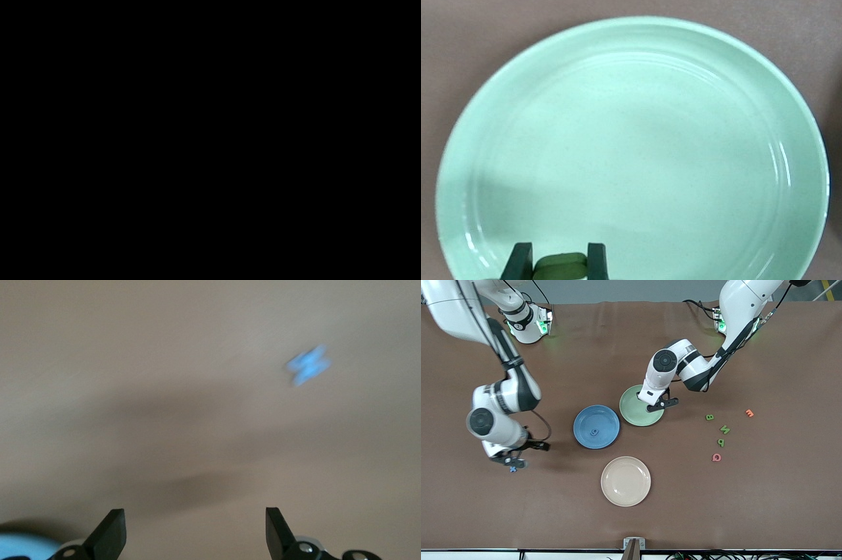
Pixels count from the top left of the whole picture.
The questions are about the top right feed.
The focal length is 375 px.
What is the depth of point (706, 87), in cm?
19.1
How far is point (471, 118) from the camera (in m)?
0.175
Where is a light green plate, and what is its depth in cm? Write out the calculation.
Position in the image: (657, 154)
Opposite edges: (450, 136), (828, 193)
Apparent size = √((828 − 450)² + (193 − 136)²) = 382 px
True size ≈ 18.8 cm
Depth = focal length × true size / apparent size = 375 × 18.8 / 382 = 18.5 cm
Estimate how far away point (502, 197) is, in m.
0.206
